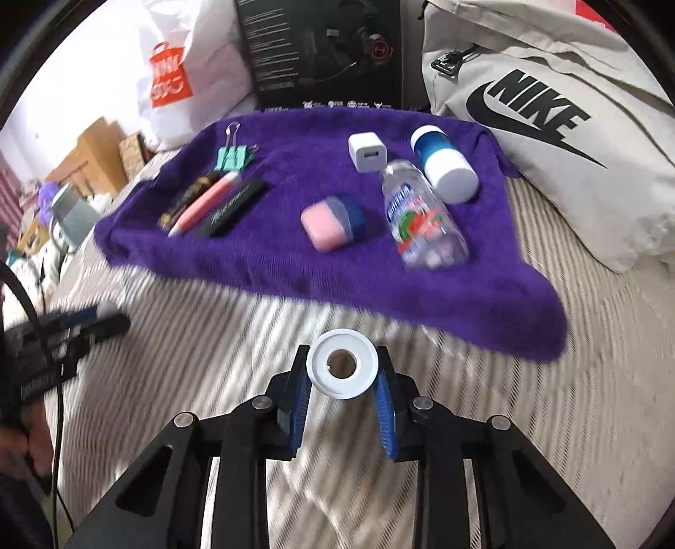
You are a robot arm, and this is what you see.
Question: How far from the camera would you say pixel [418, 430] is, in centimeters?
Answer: 6.8

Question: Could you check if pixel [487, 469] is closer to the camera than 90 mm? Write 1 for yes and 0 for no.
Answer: 1

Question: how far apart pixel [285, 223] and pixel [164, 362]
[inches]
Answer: 5.2

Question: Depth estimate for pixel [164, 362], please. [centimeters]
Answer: 14.0

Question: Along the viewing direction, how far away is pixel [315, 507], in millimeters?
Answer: 92

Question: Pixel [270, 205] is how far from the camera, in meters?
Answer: 0.198

